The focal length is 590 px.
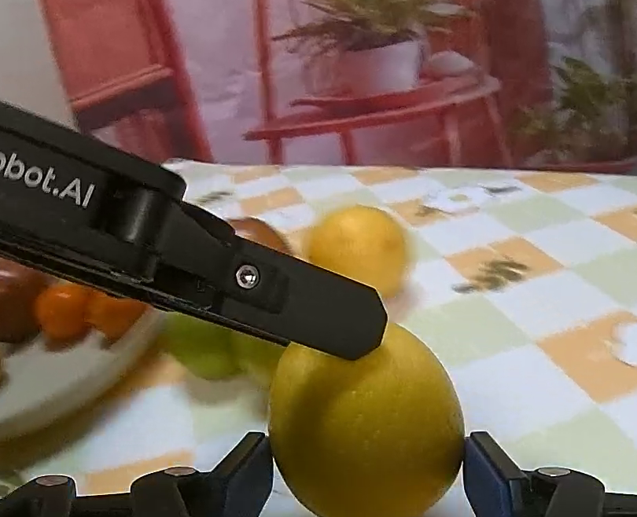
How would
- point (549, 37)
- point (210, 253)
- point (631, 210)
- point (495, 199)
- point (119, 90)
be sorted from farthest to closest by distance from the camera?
point (549, 37)
point (119, 90)
point (495, 199)
point (631, 210)
point (210, 253)

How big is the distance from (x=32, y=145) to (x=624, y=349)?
0.248m

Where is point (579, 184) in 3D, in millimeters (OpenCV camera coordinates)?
(203, -61, 428)

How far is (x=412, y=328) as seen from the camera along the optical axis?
0.299m

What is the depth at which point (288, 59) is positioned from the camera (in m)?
0.940

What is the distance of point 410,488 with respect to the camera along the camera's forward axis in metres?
0.132

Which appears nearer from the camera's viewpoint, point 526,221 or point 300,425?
point 300,425

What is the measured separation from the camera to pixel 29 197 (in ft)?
0.283

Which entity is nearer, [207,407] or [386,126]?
[207,407]

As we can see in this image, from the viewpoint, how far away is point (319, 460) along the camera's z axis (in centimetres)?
13.2

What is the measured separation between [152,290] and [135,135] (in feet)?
2.951

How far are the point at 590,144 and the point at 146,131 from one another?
0.840 m

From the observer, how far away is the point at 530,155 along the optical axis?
1.072 m

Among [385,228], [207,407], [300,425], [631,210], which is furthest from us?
[631,210]

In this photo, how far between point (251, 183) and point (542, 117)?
2.271ft

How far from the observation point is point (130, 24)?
86.8 centimetres

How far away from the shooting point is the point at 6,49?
3.648 feet

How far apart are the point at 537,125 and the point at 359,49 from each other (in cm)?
37.4

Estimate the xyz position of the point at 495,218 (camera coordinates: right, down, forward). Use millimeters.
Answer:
(124, -30, 399)

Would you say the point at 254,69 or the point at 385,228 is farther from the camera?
the point at 254,69

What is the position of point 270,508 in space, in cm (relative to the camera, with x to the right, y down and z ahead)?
(-1.9, 9.4, 20.9)

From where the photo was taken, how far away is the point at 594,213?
14.71 inches

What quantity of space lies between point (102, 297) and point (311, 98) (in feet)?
2.322
